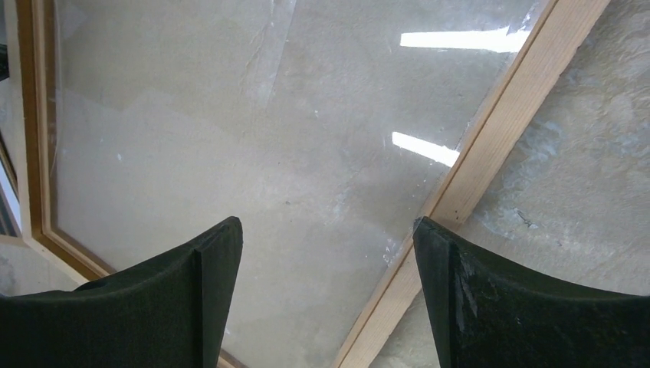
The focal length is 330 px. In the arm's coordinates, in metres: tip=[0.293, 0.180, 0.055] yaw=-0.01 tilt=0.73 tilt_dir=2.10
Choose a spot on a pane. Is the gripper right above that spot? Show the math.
Pane: pixel (267, 111)
Going straight down, the gripper lands at: (361, 196)
Gap right in the image ≈ -0.059 m
Gap up in the image ≈ 0.045 m
Image right, in the arm's axes = (cos(yaw), sin(yaw)) = (cos(-0.01), sin(-0.01)) = (1.000, -0.010)
Image up, in the arm's axes = (-sin(yaw), cos(yaw)) = (0.010, 1.000)
Move = gap right · image right + gap up · image up = -0.059 · (1.000, -0.010) + 0.045 · (0.010, 1.000) = (-0.059, 0.046) m
Goal = tip + move = (0.293, 0.180) + (-0.059, 0.046) = (0.234, 0.226) m
Distance to move = √((-0.059)² + 0.046²) = 0.075 m
Lined up (within 0.02 m)? 0.075 ≥ 0.02, so no
